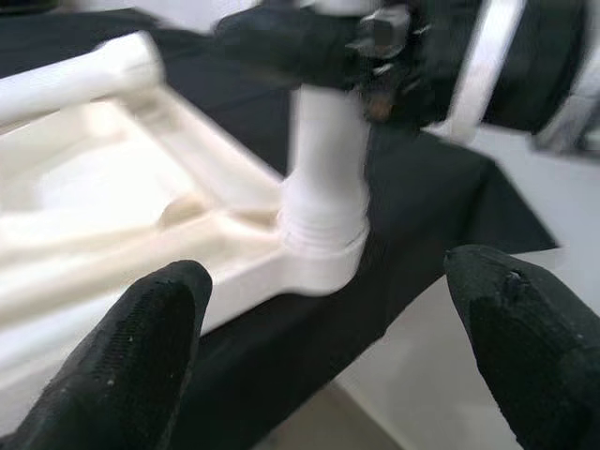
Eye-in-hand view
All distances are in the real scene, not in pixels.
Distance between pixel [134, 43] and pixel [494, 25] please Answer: Approximately 342 millimetres.
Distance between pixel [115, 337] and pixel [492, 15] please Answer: Approximately 127 millimetres.
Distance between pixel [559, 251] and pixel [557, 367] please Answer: Approximately 378 millimetres.
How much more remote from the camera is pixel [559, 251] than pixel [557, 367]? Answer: Approximately 313 millimetres.
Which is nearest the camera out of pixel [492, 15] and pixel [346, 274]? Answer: Pixel [492, 15].
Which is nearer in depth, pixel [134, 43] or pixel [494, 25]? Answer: Pixel [494, 25].
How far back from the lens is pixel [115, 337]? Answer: Approximately 65 millimetres.
